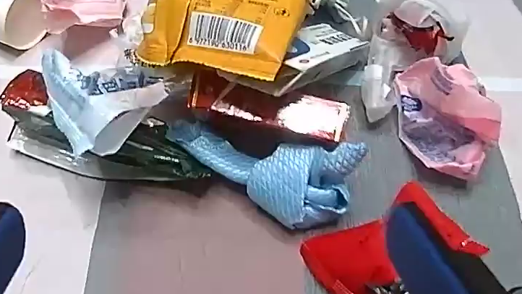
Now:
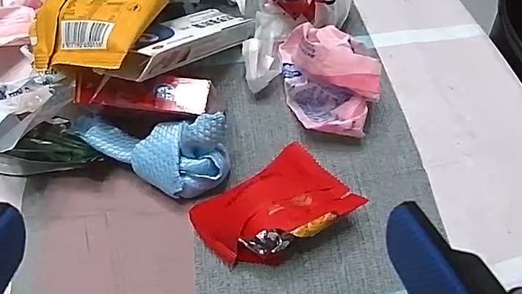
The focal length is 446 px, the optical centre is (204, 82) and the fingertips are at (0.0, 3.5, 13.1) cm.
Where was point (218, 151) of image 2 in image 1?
[345, 183]
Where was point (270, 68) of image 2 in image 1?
[386, 98]
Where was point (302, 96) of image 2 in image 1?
[418, 132]
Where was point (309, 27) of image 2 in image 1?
[439, 62]
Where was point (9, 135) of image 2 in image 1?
[114, 135]
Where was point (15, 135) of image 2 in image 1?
[120, 136]
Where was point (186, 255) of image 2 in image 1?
[294, 292]
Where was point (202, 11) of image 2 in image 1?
[317, 25]
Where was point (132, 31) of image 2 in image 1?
[283, 39]
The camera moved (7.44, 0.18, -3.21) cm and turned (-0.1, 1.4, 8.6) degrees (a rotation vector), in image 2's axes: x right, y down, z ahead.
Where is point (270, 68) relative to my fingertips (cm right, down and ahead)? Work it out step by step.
Match in image 1: (386, 98)
Lens distortion: too large to triangulate
Depth by eye: about 33.6 cm
Right of the camera = (x - centre x) * depth / focal length = (270 - 204) * 33.6 / 446 = 5.0 cm
Down from the camera = (y - centre y) * depth / focal length = (68 - 82) * 33.6 / 446 = -1.1 cm
From the fingertips = (right, down, depth) - fingertips = (5.0, -1.1, 33.6) - (0.0, 3.5, 13.1) = (5.0, -4.6, 20.5) cm
Between the fingers? no
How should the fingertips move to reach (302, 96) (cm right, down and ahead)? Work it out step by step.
Match in image 1: (418, 132)
Lens distortion: too large to triangulate
Depth by eye: about 32.0 cm
Right of the camera: about 7.2 cm
Down from the camera: about 1.0 cm
From the fingertips = (right, down, depth) - fingertips = (7.2, 1.0, 32.0) - (0.0, 3.5, 13.1) = (7.2, -2.5, 18.9) cm
Between the fingers? no
